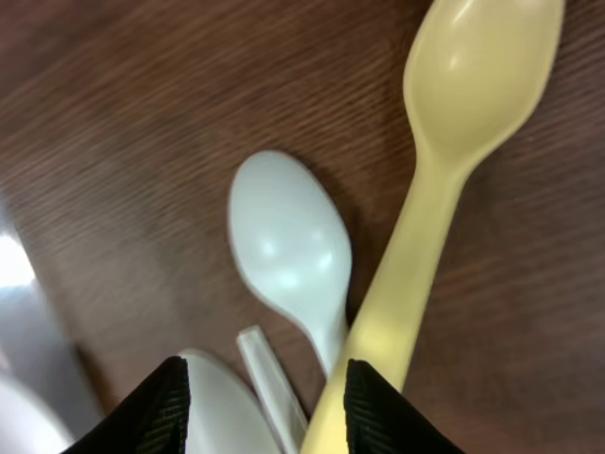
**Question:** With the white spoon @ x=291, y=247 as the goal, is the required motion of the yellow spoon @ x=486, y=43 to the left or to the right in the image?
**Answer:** left

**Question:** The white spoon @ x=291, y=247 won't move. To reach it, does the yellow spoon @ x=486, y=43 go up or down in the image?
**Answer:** down

